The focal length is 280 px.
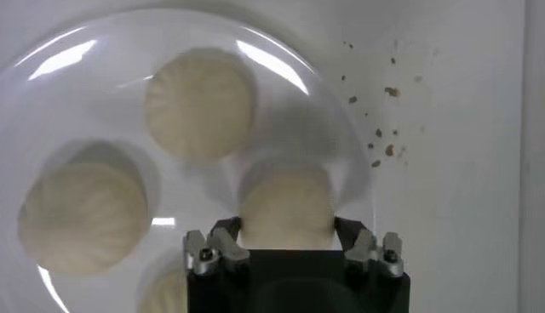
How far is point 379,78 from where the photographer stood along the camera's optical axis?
0.26 meters

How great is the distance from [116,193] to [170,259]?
0.08 metres

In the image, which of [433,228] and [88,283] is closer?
[88,283]

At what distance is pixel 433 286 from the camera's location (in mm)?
274

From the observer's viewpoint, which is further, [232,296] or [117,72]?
[117,72]

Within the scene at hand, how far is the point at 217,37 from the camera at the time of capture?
215 millimetres

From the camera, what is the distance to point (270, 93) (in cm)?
23.2

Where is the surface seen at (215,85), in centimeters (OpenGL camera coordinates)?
(-4.6, 5.6, -21.6)

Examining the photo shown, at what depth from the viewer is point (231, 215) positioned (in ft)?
0.85

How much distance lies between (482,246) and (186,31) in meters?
0.34

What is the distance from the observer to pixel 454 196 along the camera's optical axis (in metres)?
0.28

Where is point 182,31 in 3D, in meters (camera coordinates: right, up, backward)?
(-0.070, 0.096, -0.210)

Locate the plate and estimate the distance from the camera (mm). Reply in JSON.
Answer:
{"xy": [76, 51], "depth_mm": 200}

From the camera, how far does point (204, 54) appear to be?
0.713 feet

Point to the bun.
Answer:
[285,208]

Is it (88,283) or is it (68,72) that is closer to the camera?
(68,72)

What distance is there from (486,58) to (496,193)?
0.14 m

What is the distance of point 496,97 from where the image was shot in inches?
11.00

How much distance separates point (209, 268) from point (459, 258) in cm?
26.3
